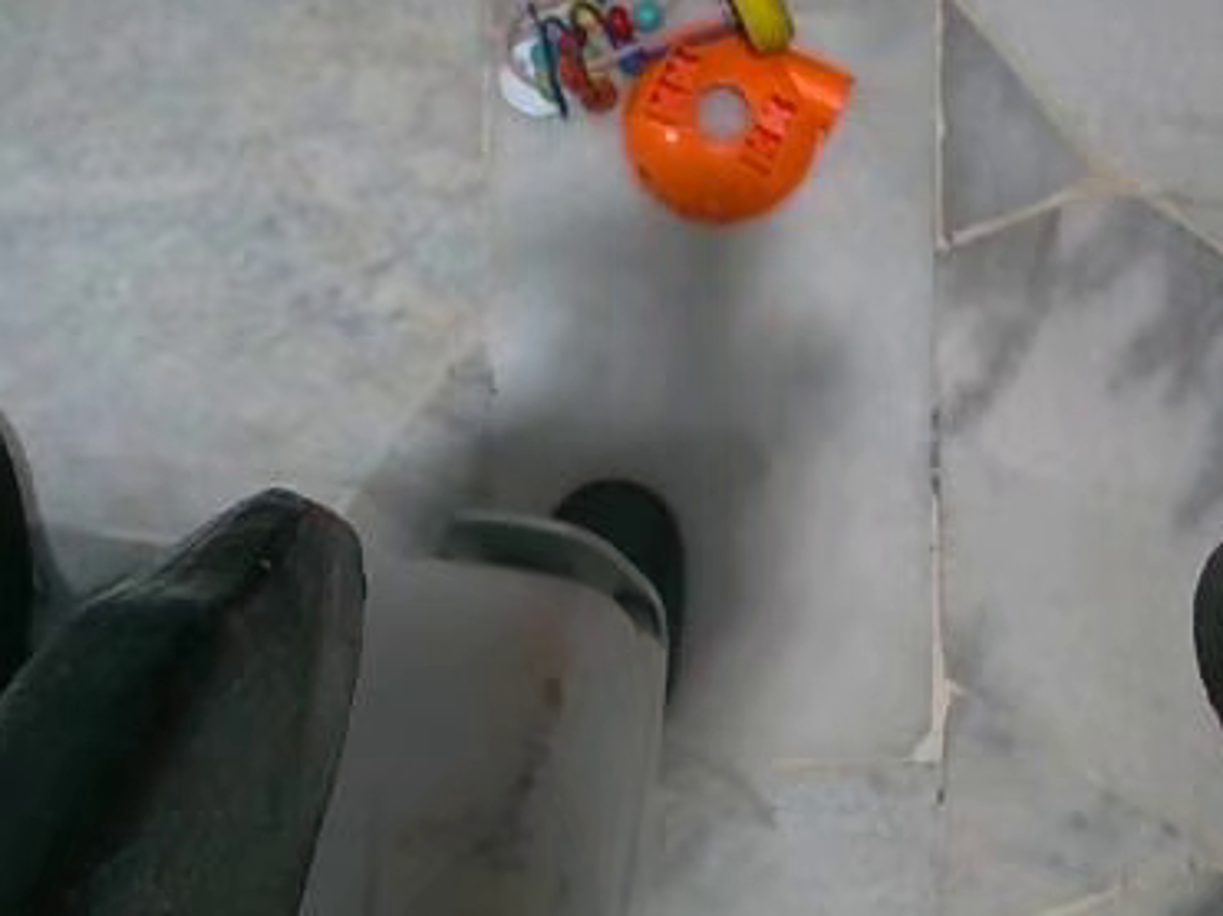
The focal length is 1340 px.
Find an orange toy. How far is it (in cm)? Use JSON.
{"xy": [713, 172], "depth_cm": 60.5}
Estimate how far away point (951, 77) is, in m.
0.615
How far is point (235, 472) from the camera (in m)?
0.634
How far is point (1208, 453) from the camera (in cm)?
62.6
